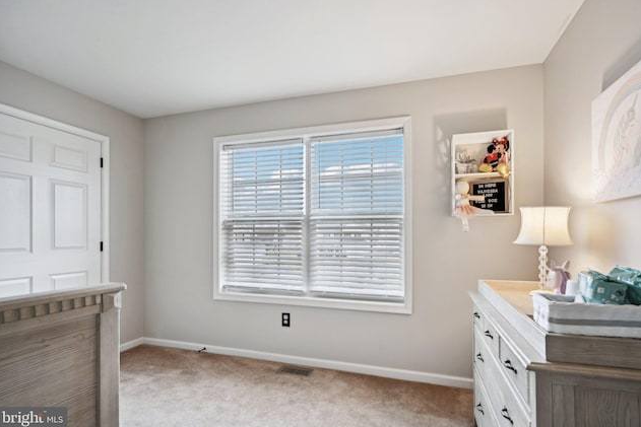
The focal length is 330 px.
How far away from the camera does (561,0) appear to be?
1.87 metres

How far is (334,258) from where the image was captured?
10.2 feet

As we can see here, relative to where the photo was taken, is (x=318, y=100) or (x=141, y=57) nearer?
(x=141, y=57)

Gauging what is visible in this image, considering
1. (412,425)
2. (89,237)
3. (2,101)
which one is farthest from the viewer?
(89,237)

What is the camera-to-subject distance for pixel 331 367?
3.02 metres

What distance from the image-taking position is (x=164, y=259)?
3711 mm

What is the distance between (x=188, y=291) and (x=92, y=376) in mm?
2168

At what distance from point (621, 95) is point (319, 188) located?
2193 mm

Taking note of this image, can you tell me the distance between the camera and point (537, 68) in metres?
2.57

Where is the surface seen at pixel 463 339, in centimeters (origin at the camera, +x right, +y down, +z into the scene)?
(117, 103, 270)

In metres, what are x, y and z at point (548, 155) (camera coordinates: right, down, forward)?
(1.69, -0.43, 2.46)

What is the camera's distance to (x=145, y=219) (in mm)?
3814

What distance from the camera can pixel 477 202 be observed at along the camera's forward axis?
2596 millimetres

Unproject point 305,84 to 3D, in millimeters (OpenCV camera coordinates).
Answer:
(-135, -1146, 2952)

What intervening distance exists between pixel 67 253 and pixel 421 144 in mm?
3279

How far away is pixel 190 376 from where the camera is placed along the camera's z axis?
9.44 ft

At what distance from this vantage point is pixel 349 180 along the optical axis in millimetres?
3073

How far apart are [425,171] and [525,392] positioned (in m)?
1.93

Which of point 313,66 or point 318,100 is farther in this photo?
point 318,100

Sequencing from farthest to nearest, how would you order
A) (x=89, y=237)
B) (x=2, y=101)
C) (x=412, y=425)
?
(x=89, y=237)
(x=2, y=101)
(x=412, y=425)

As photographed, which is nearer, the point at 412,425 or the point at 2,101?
the point at 412,425

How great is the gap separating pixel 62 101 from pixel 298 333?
9.86 feet

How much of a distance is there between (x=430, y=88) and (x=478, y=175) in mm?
866
